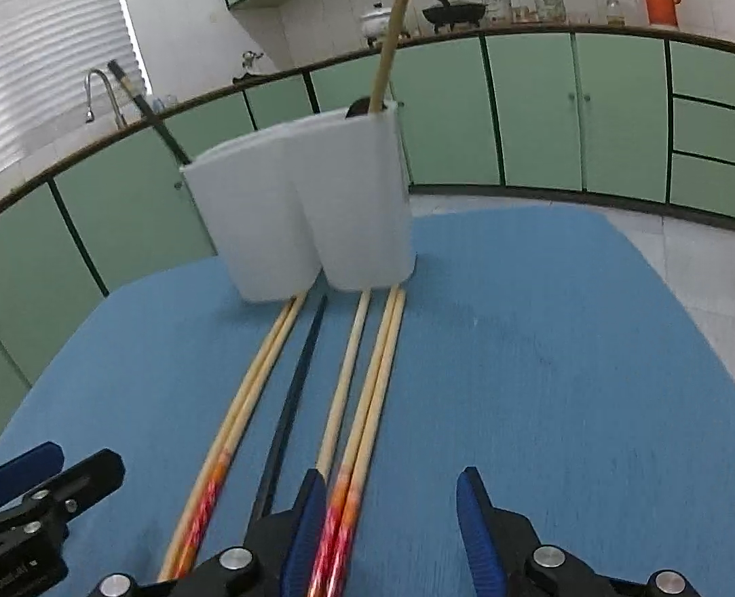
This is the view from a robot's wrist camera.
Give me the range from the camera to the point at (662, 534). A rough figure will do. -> The point at (662, 534) sits about 10 cm away.
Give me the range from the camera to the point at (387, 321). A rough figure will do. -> The point at (387, 321) sits about 25 cm away.
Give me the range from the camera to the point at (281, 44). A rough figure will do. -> The point at (281, 44) sits about 239 cm away.
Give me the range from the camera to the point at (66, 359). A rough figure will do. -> The point at (66, 359) sits about 36 cm away.
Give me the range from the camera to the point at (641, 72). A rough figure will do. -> The point at (641, 72) sits about 113 cm away.
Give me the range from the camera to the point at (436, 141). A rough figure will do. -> The point at (436, 141) sits about 181 cm away.
